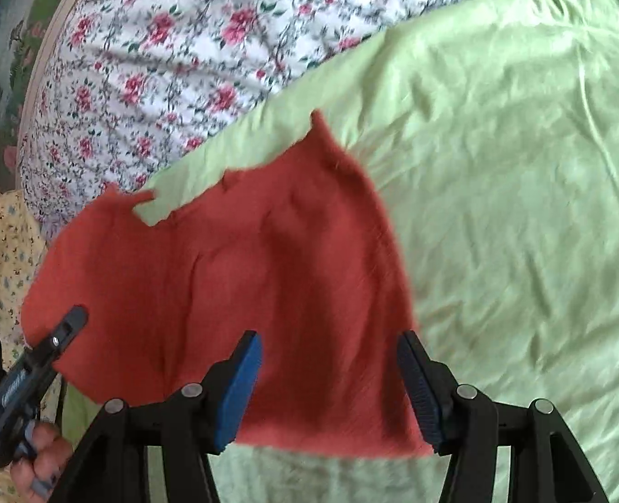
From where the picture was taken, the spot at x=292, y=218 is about 24.6 centimeters away.
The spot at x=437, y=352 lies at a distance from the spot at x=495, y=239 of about 7.9 centimeters.
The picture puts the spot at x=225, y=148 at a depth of 35.7 centimeters.
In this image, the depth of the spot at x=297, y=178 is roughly 25.5 centimeters.
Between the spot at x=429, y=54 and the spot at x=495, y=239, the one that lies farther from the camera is the spot at x=429, y=54.
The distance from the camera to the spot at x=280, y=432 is 16.9 centimeters.
